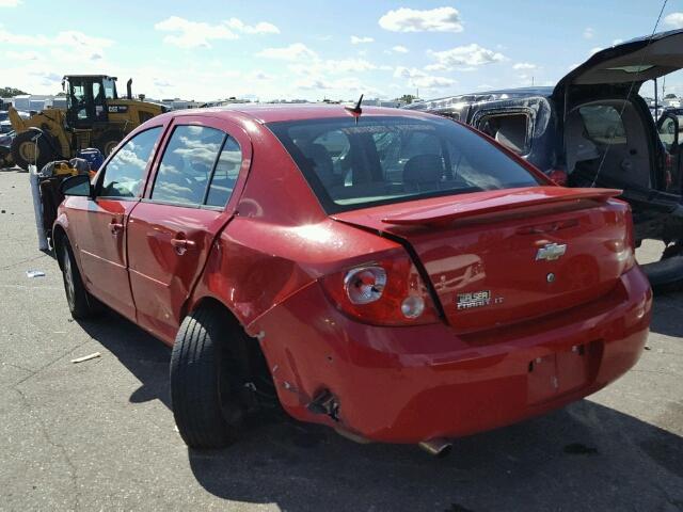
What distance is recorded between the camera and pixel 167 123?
3.90m

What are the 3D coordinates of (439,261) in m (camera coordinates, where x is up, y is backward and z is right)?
(-0.02, -2.33, 0.35)

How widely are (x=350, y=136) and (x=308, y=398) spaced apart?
1396 mm

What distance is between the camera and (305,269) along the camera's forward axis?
94.6 inches

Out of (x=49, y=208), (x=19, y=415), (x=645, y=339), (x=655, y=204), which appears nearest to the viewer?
(x=645, y=339)

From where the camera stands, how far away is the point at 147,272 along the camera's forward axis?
3578mm

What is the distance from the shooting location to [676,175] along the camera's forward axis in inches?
273

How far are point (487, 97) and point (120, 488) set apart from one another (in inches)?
189

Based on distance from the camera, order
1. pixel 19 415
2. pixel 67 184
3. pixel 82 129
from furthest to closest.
pixel 82 129
pixel 67 184
pixel 19 415

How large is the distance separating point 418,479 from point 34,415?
7.15ft

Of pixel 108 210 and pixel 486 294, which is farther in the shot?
pixel 108 210

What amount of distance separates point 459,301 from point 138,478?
1682 millimetres

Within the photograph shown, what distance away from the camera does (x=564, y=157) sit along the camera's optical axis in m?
5.34

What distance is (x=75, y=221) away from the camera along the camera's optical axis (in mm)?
4742

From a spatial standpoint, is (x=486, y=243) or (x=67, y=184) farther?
(x=67, y=184)

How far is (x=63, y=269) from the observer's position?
540 cm

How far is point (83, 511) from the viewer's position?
268 cm

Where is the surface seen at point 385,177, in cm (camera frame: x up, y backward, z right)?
(37, -307, 21)

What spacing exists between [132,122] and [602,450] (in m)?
20.9

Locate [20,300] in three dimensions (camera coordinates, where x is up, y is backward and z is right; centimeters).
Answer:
(-41, -605, -300)

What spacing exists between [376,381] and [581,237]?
1.08 metres

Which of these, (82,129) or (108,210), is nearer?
(108,210)

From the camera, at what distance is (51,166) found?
877cm
